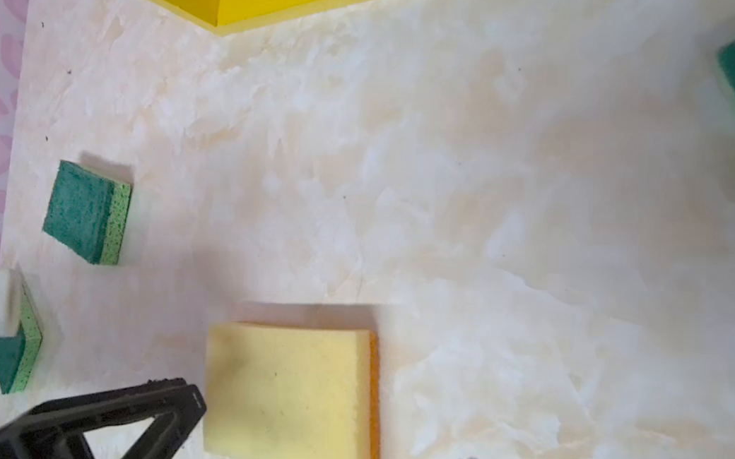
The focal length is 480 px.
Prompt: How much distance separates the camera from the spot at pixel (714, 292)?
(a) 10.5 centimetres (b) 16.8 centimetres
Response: (b)

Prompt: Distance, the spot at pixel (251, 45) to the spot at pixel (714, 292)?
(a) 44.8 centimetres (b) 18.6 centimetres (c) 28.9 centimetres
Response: (c)

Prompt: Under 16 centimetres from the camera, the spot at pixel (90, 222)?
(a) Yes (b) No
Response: (b)

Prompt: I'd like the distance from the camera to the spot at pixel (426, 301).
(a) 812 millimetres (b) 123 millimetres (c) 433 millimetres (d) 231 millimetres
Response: (d)

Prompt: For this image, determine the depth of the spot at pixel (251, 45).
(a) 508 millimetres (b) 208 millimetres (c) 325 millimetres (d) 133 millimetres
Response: (c)

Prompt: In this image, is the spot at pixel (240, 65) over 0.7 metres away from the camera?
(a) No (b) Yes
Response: (a)

